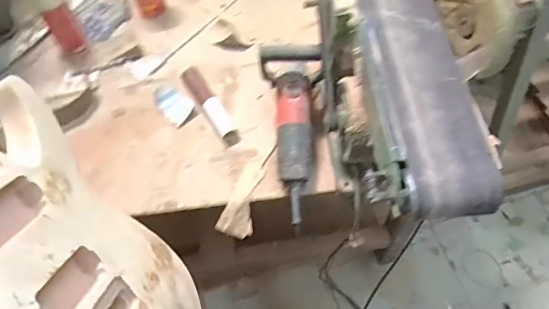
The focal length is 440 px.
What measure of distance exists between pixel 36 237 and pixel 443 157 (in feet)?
1.434

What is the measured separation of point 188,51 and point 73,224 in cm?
63.0

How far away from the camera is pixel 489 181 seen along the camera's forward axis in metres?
0.515

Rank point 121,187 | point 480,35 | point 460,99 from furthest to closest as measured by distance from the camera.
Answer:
point 480,35
point 121,187
point 460,99

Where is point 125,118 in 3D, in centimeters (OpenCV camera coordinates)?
(-30.2, -7.3, 89.8)

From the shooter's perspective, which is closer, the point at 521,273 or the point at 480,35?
the point at 480,35

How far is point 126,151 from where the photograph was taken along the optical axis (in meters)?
0.872

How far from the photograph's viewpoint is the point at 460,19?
972 mm

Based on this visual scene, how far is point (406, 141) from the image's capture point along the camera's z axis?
0.534 metres

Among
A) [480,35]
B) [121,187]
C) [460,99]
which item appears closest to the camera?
[460,99]

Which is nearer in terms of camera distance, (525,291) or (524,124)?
(525,291)

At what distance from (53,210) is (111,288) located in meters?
0.097

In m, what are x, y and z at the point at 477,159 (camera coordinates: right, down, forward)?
(0.240, 0.006, 0.524)

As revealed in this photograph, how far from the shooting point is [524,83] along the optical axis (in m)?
1.102

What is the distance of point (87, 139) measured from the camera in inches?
34.79

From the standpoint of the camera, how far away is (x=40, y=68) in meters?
0.995

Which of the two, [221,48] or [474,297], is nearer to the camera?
[221,48]

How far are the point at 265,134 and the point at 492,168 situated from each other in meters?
0.425

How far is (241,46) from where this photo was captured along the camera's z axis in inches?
38.19

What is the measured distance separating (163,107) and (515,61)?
2.804 feet

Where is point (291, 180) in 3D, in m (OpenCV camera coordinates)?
(0.031, 0.045, 0.780)

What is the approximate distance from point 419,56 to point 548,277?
114.0cm

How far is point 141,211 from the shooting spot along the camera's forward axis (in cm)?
81.5
